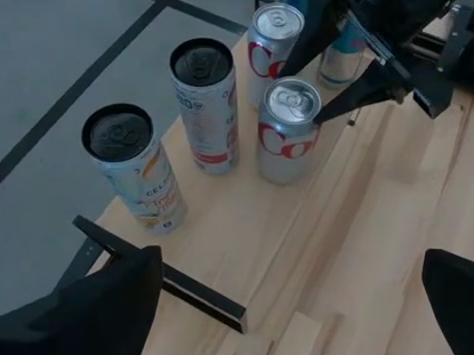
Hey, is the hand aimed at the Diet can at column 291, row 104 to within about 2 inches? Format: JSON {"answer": true}
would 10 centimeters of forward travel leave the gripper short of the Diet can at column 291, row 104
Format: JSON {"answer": true}
